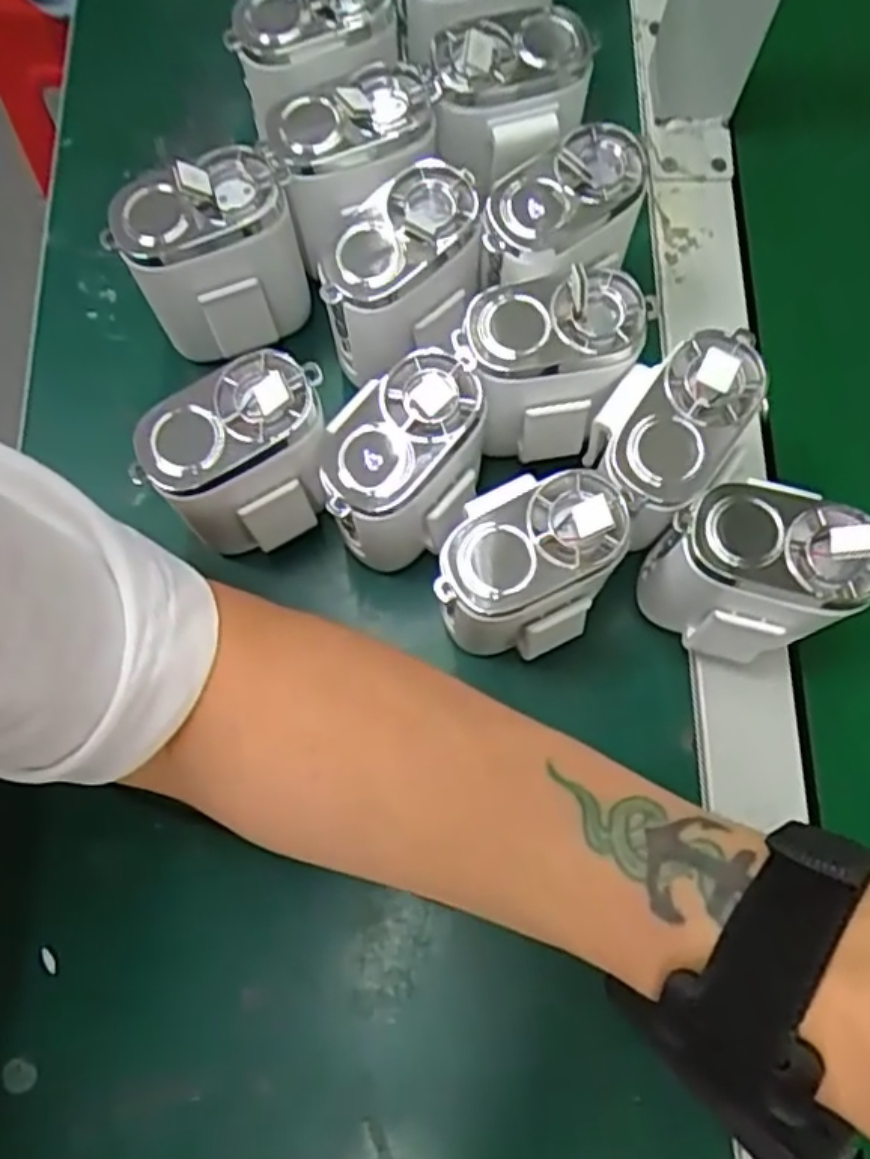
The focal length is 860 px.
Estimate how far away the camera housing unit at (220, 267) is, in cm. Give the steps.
Endpoints: (174, 160), (241, 355)
Physical span ~ 8.6 cm
Apparent span = sqrt((241 - 174)**2 + (355 - 160)**2) = 206 px
Distance = focal length * physical span / apparent span = 860 * 8.6 / 206 = 35.9 cm
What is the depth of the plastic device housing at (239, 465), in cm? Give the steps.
Endpoints: (239, 356), (238, 554)
Physical span ~ 7.7 cm
Apparent span = sqrt((239 - 238)**2 + (554 - 356)**2) = 198 px
Distance = focal length * physical span / apparent span = 860 * 7.7 / 198 = 33.4 cm
